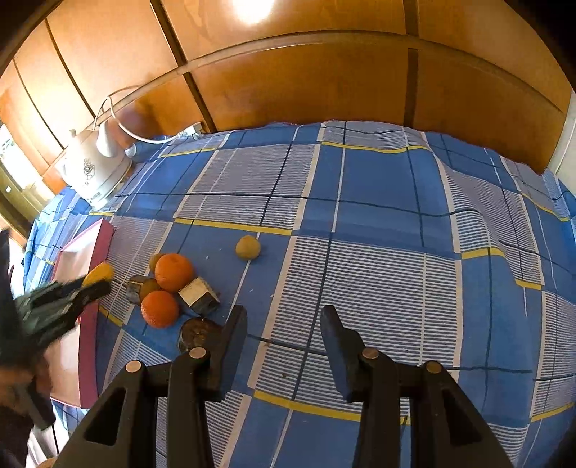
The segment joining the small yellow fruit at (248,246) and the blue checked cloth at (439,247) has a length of 0.192 m.
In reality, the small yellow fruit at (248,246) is 0.025 m wide.
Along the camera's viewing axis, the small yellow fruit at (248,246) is 0.212 m out.
